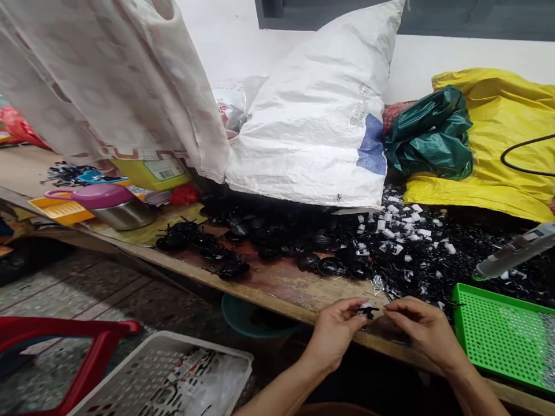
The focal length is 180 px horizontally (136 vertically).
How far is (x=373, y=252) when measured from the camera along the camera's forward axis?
15.20 inches

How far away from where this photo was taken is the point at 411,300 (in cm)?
21.3

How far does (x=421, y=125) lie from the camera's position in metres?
0.368

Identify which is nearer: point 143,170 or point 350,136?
point 350,136

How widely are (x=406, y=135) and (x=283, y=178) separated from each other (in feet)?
1.199

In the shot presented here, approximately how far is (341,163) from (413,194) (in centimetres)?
24.5

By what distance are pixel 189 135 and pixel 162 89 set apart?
9.2 centimetres

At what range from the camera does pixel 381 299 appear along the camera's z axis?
11.91 inches

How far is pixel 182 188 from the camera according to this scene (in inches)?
25.03

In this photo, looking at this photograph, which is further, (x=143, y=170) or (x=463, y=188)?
(x=143, y=170)

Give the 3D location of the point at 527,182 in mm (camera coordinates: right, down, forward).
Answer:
(636, -92, 285)

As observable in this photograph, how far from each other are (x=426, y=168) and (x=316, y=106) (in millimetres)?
364

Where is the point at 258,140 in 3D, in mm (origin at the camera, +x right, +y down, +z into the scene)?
(-38, -208, 470)

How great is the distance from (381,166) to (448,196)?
196 millimetres

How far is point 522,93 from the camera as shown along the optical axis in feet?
0.837

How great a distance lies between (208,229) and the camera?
1.731 feet

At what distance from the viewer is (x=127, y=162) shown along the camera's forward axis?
477mm

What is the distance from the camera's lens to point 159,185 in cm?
51.3

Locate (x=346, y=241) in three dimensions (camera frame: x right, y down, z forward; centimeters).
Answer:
(15.8, 10.5, 41.0)

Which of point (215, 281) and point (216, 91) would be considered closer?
point (215, 281)

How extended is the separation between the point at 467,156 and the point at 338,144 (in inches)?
12.43
